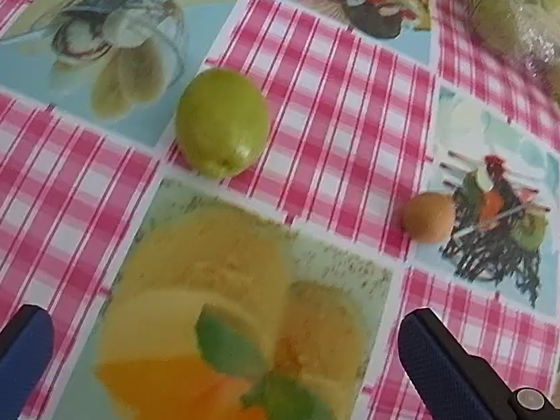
the green fruit at [221, 120] how wide
A) 1.8 cm B) 3.7 cm
Answer: B)
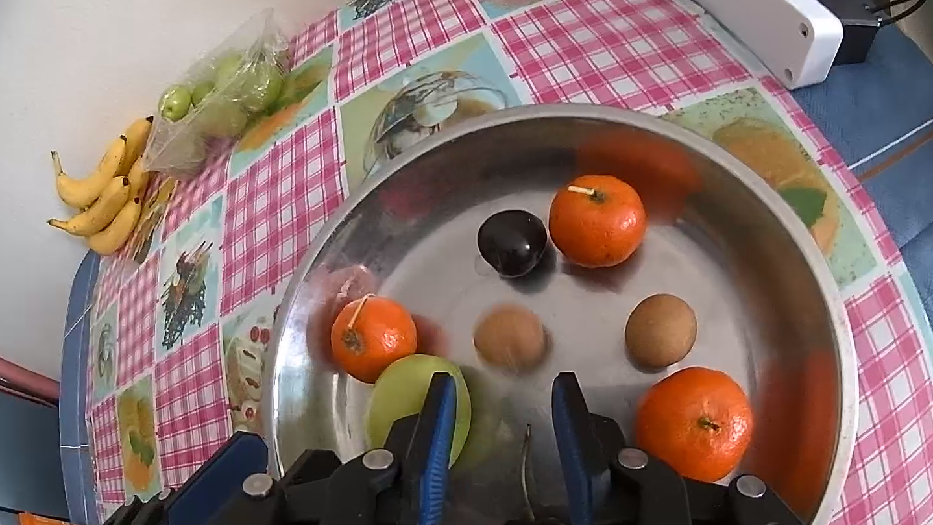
the dark cherry at [510, 239] how wide
A) 4.6 cm B) 1.5 cm C) 2.6 cm
Answer: C)
